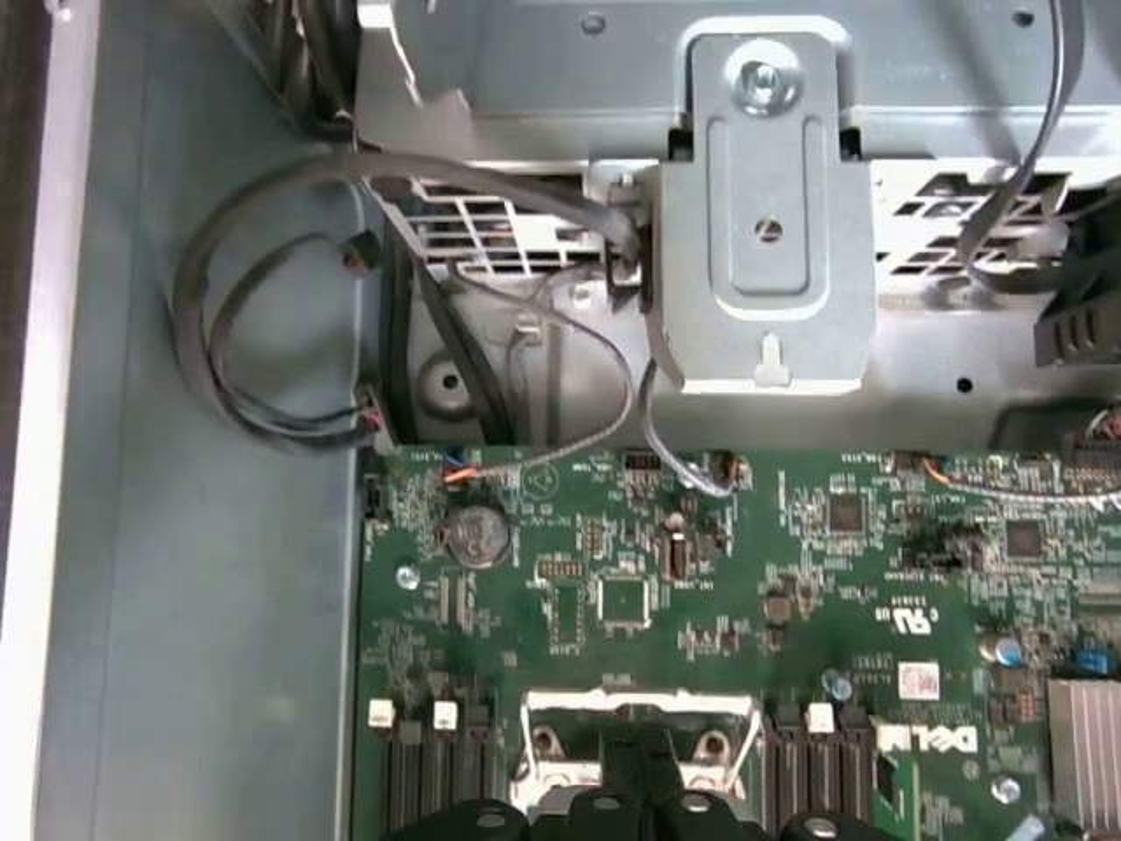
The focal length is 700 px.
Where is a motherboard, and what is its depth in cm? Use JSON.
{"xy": [859, 638], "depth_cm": 22.5}
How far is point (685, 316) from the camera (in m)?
0.155
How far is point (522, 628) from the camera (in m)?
0.230
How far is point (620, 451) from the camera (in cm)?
23.4
